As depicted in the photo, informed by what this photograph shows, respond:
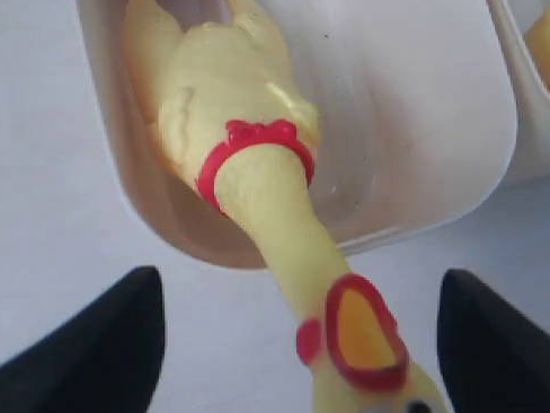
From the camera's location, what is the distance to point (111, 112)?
0.226 meters

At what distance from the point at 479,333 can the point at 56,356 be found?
6.8 centimetres

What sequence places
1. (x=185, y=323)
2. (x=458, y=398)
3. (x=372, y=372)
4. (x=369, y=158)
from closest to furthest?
(x=458, y=398), (x=372, y=372), (x=185, y=323), (x=369, y=158)

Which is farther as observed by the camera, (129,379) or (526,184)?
(526,184)

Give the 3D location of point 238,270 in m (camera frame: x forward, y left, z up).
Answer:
(0.215, 0.014, -0.024)

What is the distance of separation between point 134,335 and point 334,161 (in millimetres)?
287

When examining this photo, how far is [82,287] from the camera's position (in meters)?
0.345

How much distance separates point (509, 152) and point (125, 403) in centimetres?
20.1

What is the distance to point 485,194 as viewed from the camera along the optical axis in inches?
9.36

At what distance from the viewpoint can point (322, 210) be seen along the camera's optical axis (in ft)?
1.217

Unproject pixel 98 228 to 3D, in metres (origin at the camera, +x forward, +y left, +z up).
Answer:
(0.351, 0.109, -0.013)

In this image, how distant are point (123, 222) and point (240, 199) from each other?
153 mm

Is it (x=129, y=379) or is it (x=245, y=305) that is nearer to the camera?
(x=129, y=379)

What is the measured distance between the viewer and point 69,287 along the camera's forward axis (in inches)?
13.53

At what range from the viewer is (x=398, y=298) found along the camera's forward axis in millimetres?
372

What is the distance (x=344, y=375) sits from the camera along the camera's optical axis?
0.162m

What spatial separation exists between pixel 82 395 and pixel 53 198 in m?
0.291

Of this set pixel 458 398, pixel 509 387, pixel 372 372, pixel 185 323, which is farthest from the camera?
pixel 185 323

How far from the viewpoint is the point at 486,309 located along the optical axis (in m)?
0.097

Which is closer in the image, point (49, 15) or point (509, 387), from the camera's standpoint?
point (509, 387)

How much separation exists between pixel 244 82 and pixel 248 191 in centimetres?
6.5

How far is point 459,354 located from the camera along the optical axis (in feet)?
0.351

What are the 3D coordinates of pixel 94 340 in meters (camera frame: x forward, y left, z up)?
(0.088, 0.027, -0.020)
